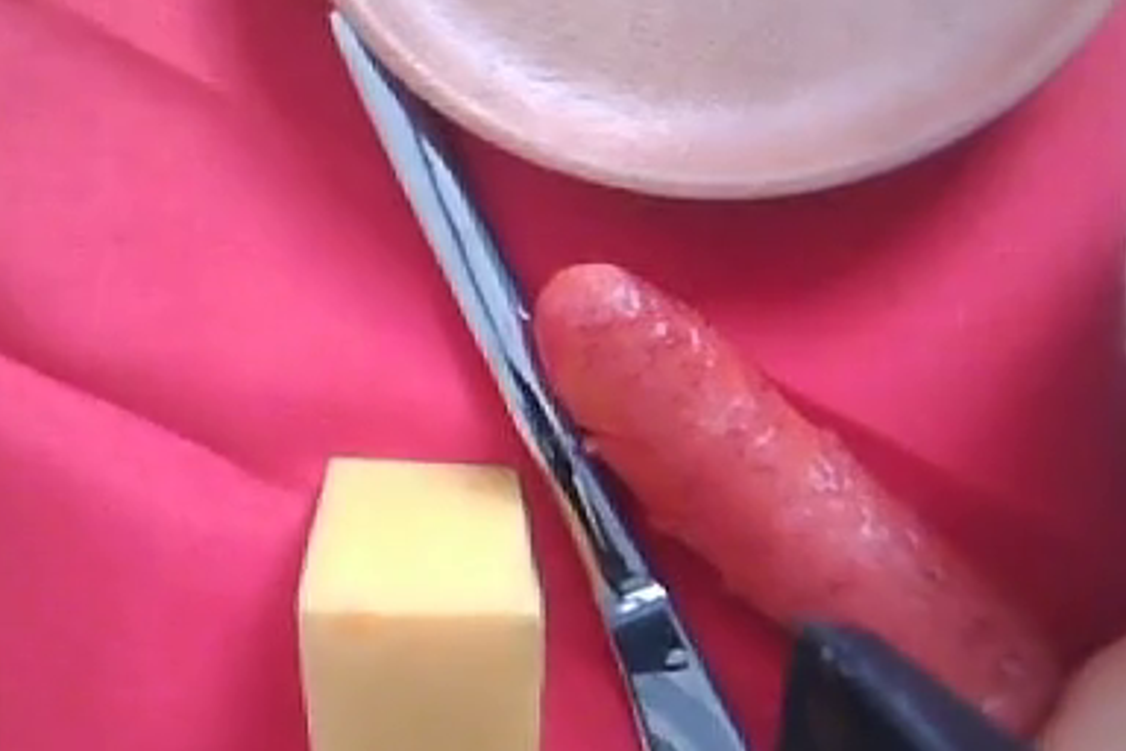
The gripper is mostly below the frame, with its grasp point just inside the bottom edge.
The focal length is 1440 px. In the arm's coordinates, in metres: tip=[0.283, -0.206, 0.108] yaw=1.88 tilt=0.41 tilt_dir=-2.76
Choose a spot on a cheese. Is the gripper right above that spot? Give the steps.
Cheese: pixel (417, 602)
Spot straight below the gripper: (406, 600)
Gap right in the picture ≈ 0.001 m
Gap up in the picture ≈ 0.000 m
Picture right, in the arm's axes = (cos(yaw), sin(yaw)) = (cos(1.88), sin(1.88)) = (-0.304, 0.953)
Picture up, in the arm's axes = (-sin(yaw), cos(yaw)) = (-0.953, -0.304)
Move = gap right × picture right + gap up × picture up = 0.001 × (-0.304, 0.953) + 0.000 × (-0.953, -0.304) = (0.000, 0.001) m
Goal = tip + move = (0.283, -0.206) + (0.000, 0.001) = (0.283, -0.205) m
Distance to move = √(0.000² + 0.001²) = 0.001 m
Lined up (within 0.02 m)? 0.001 < 0.02, so yes
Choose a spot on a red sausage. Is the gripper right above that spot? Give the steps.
Red sausage: pixel (737, 476)
Spot straight below the gripper: (406, 600)
Gap right in the picture ≈ 0.049 m
Gap up in the picture ≈ 0.017 m
Picture right, in the arm's axes = (cos(yaw), sin(yaw)) = (cos(1.88), sin(1.88)) = (-0.304, 0.953)
Picture up, in the arm's axes = (-sin(yaw), cos(yaw)) = (-0.953, -0.304)
Move = gap right × picture right + gap up × picture up = 0.049 × (-0.304, 0.953) + 0.017 × (-0.953, -0.304) = (-0.031, 0.042) m
Goal = tip + move = (0.283, -0.206) + (-0.031, 0.042) = (0.252, -0.164) m
Distance to move = √((-0.031)² + 0.042²) = 0.052 m
Lined up (within 0.02 m)? 0.052 ≥ 0.02, so no
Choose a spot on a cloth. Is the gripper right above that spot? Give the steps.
Cloth: pixel (19, 280)
Spot straight below the gripper: (406, 600)
Gap right in the picture ≈ -0.067 m
Gap up in the picture ≈ 0.049 m
Picture right, in the arm's axes = (cos(yaw), sin(yaw)) = (cos(1.88), sin(1.88)) = (-0.304, 0.953)
Picture up, in the arm's axes = (-sin(yaw), cos(yaw)) = (-0.953, -0.304)
Move = gap right × picture right + gap up × picture up = -0.067 × (-0.304, 0.953) + 0.049 × (-0.953, -0.304) = (-0.026, -0.079) m
Goal = tip + move = (0.283, -0.206) + (-0.026, -0.079) = (0.257, -0.285) m
Distance to move = √((-0.026)² + (-0.079)²) = 0.083 m
Lined up (within 0.02 m)? 0.083 ≥ 0.02, so no
